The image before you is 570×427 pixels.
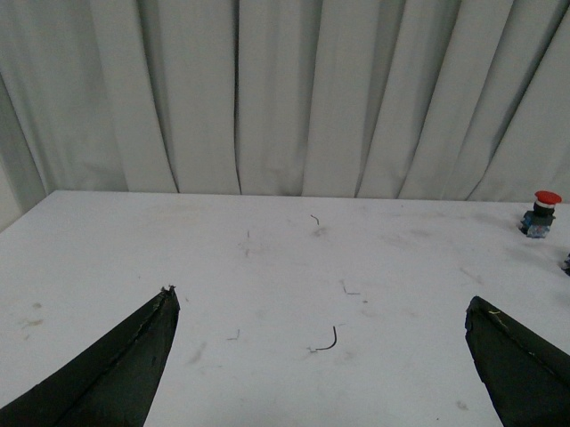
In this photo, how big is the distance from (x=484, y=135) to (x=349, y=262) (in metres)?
0.339

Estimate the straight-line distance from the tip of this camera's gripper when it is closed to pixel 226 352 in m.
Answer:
0.317

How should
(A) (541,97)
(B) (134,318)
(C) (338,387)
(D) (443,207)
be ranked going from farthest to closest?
(D) (443,207), (A) (541,97), (C) (338,387), (B) (134,318)

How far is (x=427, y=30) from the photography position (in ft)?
1.693

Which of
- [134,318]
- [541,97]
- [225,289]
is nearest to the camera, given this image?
[134,318]

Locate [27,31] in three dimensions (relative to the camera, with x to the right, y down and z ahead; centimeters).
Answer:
(-38.4, -27.8, 52.4)

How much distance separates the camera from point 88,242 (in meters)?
0.551

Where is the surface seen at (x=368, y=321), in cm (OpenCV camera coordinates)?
(10.1, 12.5, 43.0)

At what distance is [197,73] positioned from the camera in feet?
1.808

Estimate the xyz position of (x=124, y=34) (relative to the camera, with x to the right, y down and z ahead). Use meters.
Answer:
(-0.236, -0.270, 0.516)

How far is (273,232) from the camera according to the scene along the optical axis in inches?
23.25

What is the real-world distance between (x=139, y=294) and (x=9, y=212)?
0.324 meters

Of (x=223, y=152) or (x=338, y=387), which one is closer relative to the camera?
(x=338, y=387)

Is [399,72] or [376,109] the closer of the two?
[399,72]

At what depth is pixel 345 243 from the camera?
22.43 inches

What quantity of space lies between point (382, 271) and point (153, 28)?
49.3 cm

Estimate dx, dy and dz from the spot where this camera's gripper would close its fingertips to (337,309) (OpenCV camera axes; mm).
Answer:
(57, 93, 344)

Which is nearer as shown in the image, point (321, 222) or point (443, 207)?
point (321, 222)

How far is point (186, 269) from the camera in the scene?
0.503m

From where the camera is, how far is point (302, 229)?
60.1cm

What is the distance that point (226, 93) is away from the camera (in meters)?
0.570

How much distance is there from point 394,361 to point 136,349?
0.362 m

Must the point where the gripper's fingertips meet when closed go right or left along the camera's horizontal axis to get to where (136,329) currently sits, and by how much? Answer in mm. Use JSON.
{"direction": "left", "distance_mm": 42}

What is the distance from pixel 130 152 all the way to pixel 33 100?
0.169 meters

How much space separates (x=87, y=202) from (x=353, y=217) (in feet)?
1.606

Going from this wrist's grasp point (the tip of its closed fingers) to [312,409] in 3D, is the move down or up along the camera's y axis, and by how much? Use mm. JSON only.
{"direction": "down", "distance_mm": 160}

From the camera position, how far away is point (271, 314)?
43.5 cm
